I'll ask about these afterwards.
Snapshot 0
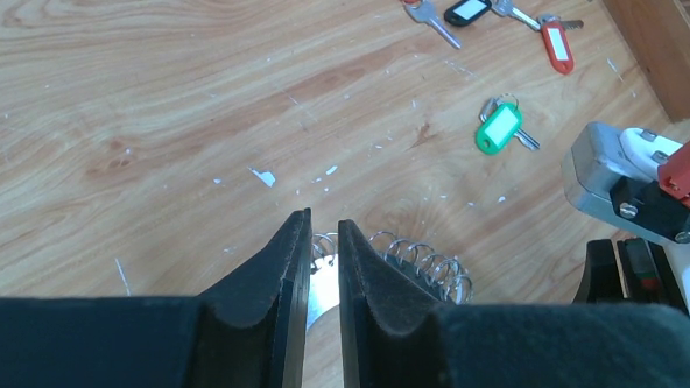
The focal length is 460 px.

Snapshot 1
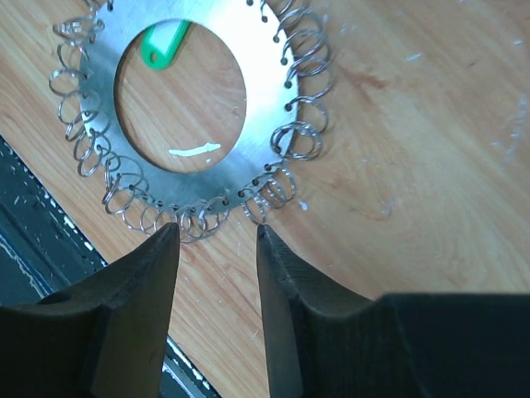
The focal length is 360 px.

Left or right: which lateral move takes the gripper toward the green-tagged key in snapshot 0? right
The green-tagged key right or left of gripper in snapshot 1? left
